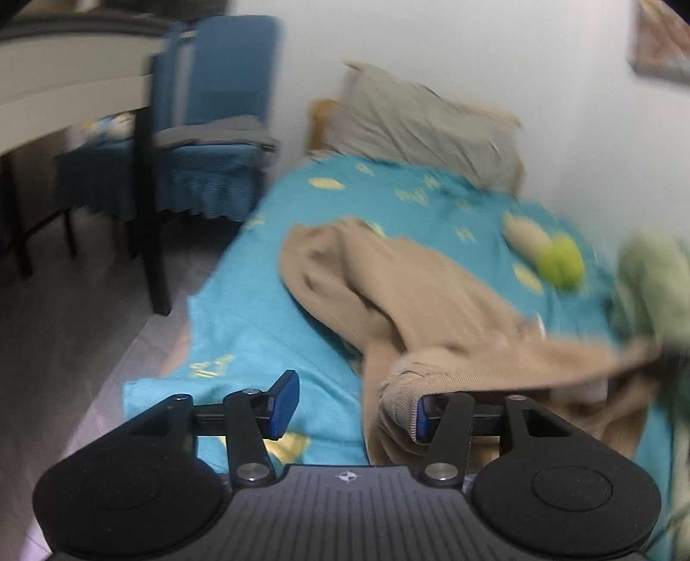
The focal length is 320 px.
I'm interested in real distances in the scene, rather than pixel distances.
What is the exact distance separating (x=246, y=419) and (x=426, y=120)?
3.483ft

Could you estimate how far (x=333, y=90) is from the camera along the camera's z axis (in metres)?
1.027

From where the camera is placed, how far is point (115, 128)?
0.788 metres

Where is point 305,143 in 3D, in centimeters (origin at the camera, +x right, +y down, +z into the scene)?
(-17.1, -61.6, 114.8)

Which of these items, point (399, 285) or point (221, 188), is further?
point (221, 188)

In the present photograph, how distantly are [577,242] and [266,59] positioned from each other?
128.5 centimetres

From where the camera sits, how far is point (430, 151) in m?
0.928

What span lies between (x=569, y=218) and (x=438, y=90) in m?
0.757

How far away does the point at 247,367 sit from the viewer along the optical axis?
237mm

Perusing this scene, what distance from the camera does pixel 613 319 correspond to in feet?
1.467

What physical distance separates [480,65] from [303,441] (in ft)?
4.417

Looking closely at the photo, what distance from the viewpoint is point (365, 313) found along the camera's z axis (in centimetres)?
26.8

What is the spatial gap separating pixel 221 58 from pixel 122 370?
112.8cm

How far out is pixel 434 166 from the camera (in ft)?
3.097

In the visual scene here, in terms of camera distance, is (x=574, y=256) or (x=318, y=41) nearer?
(x=574, y=256)

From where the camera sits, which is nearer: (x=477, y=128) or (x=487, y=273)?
(x=487, y=273)

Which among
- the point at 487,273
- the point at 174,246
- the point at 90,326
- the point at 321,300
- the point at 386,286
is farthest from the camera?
the point at 174,246

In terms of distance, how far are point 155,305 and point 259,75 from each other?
2.994 feet

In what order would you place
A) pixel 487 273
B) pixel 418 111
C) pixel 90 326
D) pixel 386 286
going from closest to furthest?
pixel 386 286 < pixel 487 273 < pixel 90 326 < pixel 418 111

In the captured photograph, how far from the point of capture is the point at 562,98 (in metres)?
0.932

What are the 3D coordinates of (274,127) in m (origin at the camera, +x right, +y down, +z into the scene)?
(-0.294, -0.688, 1.119)

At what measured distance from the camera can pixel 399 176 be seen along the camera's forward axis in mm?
813

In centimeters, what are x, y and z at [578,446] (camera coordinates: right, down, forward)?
(5.6, 3.6, 5.7)
